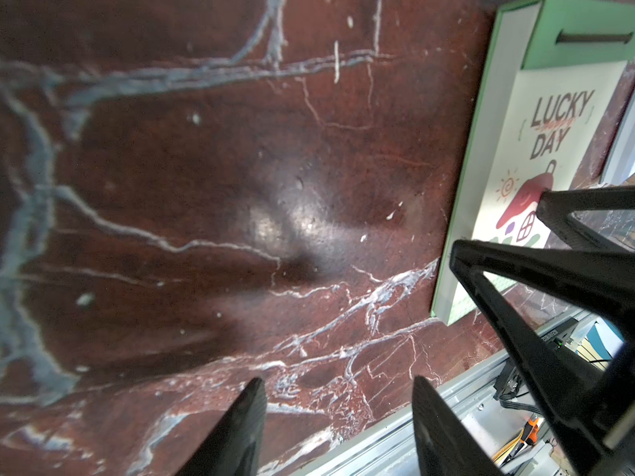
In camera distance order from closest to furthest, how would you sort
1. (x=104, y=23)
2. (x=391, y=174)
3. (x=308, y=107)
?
1. (x=104, y=23)
2. (x=308, y=107)
3. (x=391, y=174)

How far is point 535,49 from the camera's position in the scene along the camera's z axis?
0.285 ft

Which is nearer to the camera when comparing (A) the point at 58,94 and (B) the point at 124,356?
(A) the point at 58,94

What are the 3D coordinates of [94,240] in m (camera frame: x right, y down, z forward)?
(-0.055, 0.000, 0.071)

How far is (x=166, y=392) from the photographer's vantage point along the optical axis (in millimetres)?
101

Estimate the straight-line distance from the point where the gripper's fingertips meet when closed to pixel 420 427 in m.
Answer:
0.029

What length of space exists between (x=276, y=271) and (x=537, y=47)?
0.385ft

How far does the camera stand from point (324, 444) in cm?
17.8

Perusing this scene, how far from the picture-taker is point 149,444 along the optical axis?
0.108 metres

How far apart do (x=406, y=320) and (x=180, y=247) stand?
13.0cm

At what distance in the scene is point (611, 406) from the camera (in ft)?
0.227

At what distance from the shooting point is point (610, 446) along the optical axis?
0.064m

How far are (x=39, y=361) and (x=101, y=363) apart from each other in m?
0.013

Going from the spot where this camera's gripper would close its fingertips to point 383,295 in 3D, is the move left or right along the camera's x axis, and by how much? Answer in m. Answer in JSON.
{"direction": "right", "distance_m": 0.028}

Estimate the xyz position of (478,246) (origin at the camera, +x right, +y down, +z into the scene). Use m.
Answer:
(0.066, 0.003, 0.105)

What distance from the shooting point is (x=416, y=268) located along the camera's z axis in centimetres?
14.0

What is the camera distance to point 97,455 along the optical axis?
0.100m

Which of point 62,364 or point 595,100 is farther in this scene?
point 595,100

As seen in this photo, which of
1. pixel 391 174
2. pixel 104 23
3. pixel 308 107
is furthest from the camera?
pixel 391 174

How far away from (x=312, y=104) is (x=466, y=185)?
8.5cm

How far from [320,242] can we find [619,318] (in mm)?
85

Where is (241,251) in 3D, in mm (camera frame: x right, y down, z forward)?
(-25, 4, 90)

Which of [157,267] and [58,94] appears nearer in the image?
[58,94]

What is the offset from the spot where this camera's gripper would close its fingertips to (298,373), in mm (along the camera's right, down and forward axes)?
(-16, 12, 37)

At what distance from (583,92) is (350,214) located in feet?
0.370

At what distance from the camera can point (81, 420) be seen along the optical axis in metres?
0.091

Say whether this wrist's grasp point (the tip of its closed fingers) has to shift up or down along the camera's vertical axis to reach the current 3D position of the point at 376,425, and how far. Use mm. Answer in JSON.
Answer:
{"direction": "down", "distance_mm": 87}
